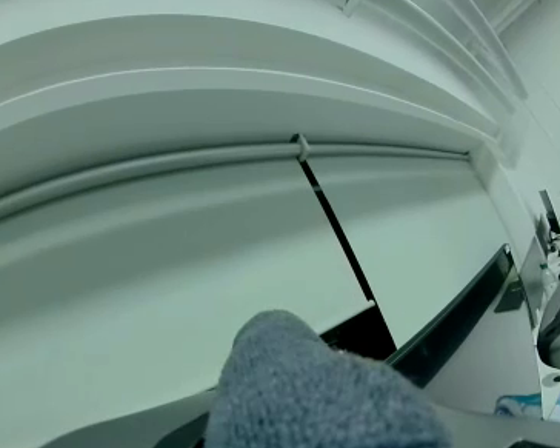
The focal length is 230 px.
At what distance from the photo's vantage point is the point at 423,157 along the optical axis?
124.2cm

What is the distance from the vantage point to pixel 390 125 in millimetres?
942

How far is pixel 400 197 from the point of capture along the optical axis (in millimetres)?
945

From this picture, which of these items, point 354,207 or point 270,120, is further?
point 354,207

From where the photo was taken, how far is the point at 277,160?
30.42 inches

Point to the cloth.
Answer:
[313,413]

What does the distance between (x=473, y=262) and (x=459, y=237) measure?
0.501 ft

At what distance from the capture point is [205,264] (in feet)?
1.738

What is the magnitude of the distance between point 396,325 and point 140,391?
717 millimetres

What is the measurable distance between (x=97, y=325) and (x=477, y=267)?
1.555 metres

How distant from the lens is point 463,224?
1.113 meters

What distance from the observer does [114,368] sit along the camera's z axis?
0.354 metres

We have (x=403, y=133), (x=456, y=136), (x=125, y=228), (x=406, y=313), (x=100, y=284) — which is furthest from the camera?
(x=456, y=136)

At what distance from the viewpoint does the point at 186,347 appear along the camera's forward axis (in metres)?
0.427

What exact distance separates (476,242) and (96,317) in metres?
1.667

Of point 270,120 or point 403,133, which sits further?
point 403,133

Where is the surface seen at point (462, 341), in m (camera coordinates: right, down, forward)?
(0.730, 0.435, 0.700)

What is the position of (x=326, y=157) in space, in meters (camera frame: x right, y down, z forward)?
(0.175, -0.253, 0.875)
